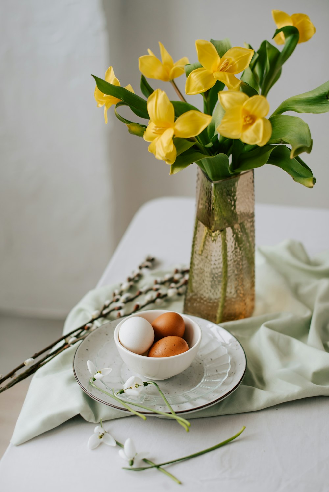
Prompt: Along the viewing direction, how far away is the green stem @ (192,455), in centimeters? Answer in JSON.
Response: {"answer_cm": 78.6}

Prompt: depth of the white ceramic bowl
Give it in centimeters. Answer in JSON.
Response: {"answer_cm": 82.2}

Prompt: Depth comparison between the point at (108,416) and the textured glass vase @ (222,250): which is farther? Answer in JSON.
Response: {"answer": "textured glass vase @ (222,250)"}

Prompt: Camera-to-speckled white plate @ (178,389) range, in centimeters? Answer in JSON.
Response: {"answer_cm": 85.2}

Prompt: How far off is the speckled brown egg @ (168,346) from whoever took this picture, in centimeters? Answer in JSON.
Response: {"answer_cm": 84.2}

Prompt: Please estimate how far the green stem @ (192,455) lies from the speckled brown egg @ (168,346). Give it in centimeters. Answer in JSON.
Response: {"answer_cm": 13.1}

